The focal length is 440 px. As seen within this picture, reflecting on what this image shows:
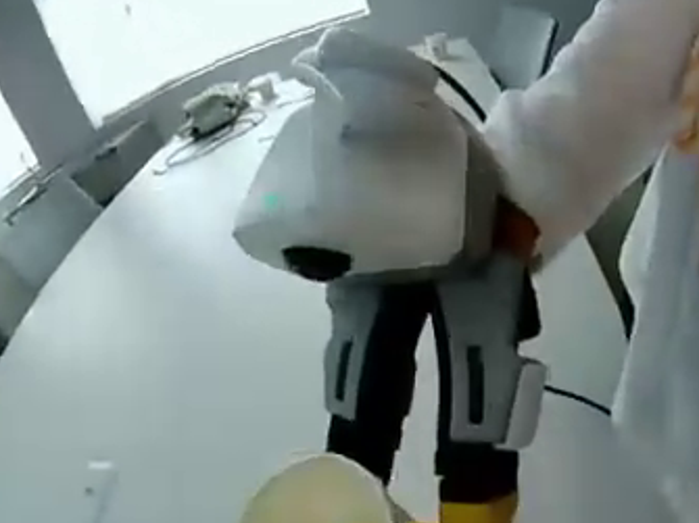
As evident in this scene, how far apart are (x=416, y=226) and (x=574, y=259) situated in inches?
15.34

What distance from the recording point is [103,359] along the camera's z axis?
1.952 feet

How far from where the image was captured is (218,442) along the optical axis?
0.405m

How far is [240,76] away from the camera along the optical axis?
216.0 centimetres

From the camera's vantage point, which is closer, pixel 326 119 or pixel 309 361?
pixel 326 119

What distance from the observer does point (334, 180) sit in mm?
120

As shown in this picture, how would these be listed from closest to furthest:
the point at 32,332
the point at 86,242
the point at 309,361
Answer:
the point at 309,361 < the point at 32,332 < the point at 86,242

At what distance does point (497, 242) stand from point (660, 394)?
12.9 cm

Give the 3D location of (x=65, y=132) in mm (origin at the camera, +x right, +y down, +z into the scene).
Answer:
(-1848, -912, 2359)

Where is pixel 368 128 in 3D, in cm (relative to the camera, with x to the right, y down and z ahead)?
(0.5, -3.8, 12.0)

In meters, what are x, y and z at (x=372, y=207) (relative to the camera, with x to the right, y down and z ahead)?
(0.006, -0.015, 0.121)

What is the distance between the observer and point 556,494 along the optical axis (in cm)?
26.2

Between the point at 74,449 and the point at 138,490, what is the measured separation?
0.166 meters

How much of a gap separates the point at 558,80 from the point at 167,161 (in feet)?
4.586

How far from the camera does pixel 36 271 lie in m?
1.138

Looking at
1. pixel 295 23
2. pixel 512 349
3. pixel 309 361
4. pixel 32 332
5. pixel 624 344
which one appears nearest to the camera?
pixel 512 349

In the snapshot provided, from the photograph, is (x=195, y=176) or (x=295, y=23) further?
(x=295, y=23)

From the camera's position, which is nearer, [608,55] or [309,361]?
[608,55]

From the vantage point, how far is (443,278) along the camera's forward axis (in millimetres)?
151

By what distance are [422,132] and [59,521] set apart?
56.7cm

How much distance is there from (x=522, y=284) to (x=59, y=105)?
303.6 centimetres

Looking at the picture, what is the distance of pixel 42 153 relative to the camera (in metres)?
2.441

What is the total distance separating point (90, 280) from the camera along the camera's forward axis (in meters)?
0.848
